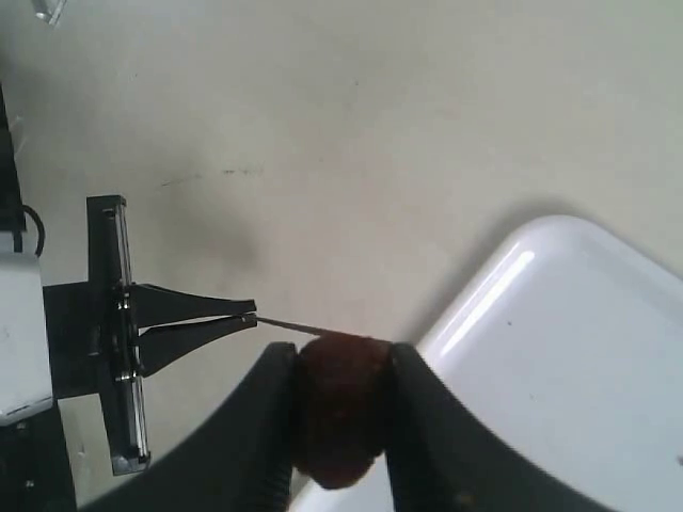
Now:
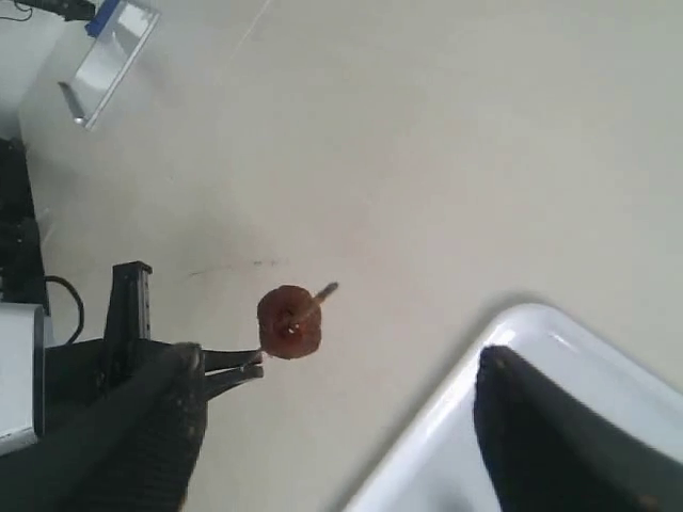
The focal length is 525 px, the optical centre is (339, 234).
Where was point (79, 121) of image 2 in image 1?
[42, 15]
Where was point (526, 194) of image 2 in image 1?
[558, 68]
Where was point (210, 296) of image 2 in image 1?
[181, 210]
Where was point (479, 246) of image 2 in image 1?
[492, 142]
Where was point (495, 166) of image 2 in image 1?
[517, 33]
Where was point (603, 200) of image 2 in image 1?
[666, 69]
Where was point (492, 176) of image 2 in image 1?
[512, 46]
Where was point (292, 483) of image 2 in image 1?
hidden
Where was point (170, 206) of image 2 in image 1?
[135, 108]
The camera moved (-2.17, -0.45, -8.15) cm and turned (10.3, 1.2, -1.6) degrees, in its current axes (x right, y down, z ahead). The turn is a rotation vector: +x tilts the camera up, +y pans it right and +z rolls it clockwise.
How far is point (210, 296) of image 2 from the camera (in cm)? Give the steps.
Same point in image 1: (181, 210)
Lens distortion: small
With the camera's turn undone = (181, 210) rotated by (-10.3, -1.2, 1.6) degrees = (167, 300)
Disparity in x = 167 − 210 = -43 px
Pixels from centre = 167 − 339 = -172 px
Depth = (focal length × move right − pixels from centre × move ahead) ÷ disparity = (525 × (-2.17) − (-172) × (-8.15)) ÷ (-43) = (-1139.25 − 1401.8) ÷ (-43) = -2541.05 ÷ (-43) = 59.1 cm
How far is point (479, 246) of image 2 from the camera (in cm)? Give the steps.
Same point in image 1: (492, 142)
Lens distortion: small
With the camera's turn undone = (492, 142) rotated by (-10.3, -1.2, 1.6) degrees = (479, 242)
Disparity in y = 242 − 246 = -4 px, too small to triangulate
Depth ≈ 38.2 cm
